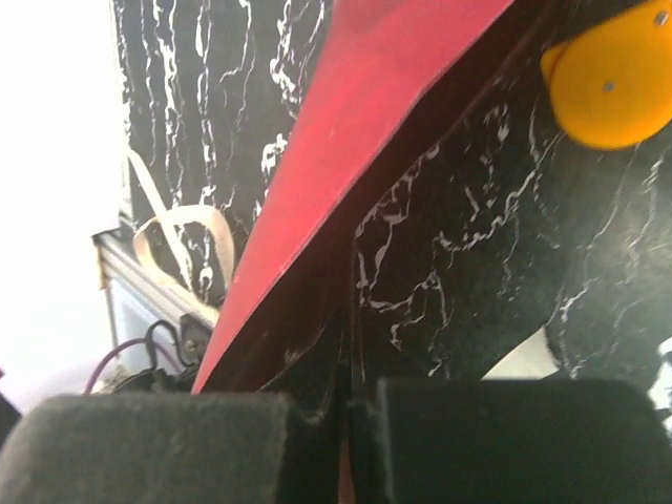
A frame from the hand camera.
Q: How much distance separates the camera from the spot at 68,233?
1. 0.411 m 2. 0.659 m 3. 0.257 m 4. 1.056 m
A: 2.
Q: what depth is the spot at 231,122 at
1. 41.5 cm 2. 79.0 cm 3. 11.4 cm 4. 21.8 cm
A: 1.
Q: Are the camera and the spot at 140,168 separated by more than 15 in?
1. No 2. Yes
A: 2.
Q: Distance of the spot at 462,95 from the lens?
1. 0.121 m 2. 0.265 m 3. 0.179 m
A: 2.
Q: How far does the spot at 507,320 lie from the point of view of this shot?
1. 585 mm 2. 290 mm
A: 2.
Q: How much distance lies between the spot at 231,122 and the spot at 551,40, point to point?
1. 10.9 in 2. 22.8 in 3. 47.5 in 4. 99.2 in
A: 1.
